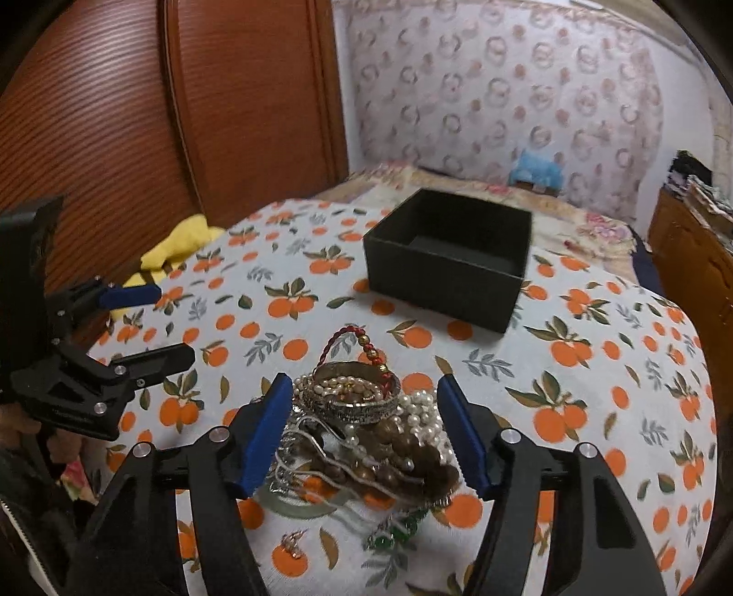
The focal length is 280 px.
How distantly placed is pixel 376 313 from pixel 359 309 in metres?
0.016

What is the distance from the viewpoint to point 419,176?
1288mm

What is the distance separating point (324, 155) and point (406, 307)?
1.244m

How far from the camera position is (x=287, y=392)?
0.338ft

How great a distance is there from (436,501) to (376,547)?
4.2 centimetres

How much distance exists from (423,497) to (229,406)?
146 mm

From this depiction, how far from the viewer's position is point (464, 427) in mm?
79

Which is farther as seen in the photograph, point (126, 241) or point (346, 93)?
point (346, 93)

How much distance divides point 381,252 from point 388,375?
0.100m

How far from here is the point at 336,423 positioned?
0.486ft

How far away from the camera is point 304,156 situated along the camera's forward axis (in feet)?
3.630

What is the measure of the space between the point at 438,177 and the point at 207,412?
1414 millimetres

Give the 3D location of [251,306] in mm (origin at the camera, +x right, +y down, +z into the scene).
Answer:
(-111, -3, 261)

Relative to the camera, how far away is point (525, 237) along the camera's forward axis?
0.237 metres

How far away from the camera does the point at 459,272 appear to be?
19.2 centimetres

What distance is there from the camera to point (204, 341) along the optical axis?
0.232m

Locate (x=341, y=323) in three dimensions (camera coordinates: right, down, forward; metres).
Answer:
(-0.020, 0.012, 0.234)

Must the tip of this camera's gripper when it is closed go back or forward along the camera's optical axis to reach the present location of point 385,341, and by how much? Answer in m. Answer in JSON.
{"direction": "forward", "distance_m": 0.086}

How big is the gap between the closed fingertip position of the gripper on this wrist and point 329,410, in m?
0.033

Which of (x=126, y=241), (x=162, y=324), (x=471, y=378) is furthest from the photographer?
(x=126, y=241)

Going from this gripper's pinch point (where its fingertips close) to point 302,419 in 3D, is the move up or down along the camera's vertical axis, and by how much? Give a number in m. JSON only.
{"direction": "down", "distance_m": 0.026}

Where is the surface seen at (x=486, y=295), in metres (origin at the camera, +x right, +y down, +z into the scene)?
(0.088, -0.010, 0.193)

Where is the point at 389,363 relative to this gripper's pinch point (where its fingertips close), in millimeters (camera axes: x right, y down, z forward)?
(16, 2, 72)

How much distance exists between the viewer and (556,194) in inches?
55.49

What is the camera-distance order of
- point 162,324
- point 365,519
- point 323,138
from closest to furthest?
point 365,519, point 162,324, point 323,138

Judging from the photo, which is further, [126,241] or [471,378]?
[126,241]

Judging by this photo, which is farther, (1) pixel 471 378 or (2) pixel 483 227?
(2) pixel 483 227
